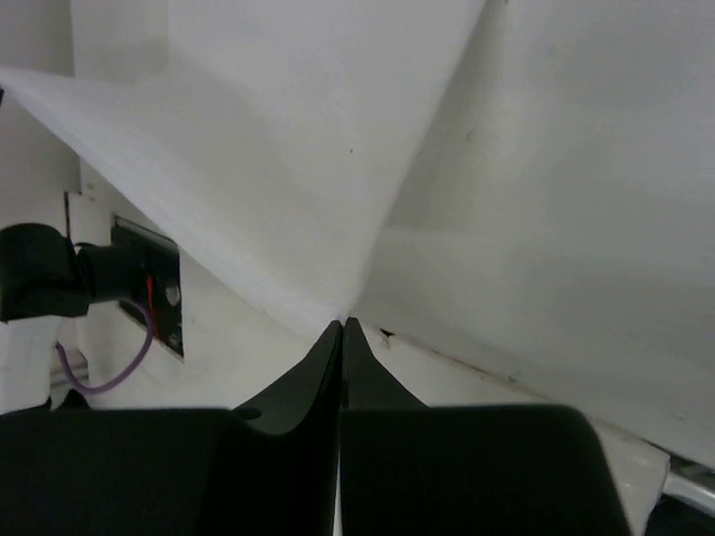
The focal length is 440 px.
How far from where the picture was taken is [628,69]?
0.545 feet

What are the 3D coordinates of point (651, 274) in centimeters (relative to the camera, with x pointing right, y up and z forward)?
(11.4, -0.1, 17.0)

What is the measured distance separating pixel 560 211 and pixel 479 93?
0.07 metres

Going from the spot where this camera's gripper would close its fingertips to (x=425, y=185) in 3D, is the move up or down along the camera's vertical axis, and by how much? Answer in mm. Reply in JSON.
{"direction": "up", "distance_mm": 65}

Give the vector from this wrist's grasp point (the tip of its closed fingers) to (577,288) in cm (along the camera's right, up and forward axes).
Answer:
(9.9, 1.2, 4.0)

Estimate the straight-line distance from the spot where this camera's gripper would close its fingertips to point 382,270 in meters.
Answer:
0.12

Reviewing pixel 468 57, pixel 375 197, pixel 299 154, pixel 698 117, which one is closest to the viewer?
pixel 698 117

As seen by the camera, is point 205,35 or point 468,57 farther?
point 205,35

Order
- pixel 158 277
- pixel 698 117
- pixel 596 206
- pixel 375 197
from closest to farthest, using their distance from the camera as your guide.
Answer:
pixel 698 117 < pixel 596 206 < pixel 375 197 < pixel 158 277

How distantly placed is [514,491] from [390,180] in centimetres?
22.9

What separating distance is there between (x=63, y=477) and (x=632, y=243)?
19.4 cm

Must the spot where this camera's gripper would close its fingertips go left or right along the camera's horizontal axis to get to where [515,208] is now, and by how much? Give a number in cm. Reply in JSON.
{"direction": "right", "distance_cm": 7.7}

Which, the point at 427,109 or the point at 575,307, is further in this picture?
the point at 427,109

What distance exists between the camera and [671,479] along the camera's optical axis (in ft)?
0.57

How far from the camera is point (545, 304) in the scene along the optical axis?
199mm

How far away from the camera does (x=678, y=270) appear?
0.537 feet

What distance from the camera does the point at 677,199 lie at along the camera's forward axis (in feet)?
0.53

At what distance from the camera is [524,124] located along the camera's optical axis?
7.69 inches

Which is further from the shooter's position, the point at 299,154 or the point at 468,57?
the point at 299,154

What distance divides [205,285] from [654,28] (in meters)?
0.36

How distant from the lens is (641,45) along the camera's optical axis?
0.16 metres

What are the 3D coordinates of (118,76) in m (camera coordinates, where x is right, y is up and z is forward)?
(-0.270, 0.220, 0.488)

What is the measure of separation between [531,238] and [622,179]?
1.72 inches

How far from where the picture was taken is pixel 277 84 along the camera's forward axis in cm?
29.9

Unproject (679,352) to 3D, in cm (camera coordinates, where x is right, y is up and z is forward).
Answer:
(12.3, -3.1, 16.7)

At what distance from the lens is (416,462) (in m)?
0.03

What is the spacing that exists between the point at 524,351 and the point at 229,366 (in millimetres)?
268
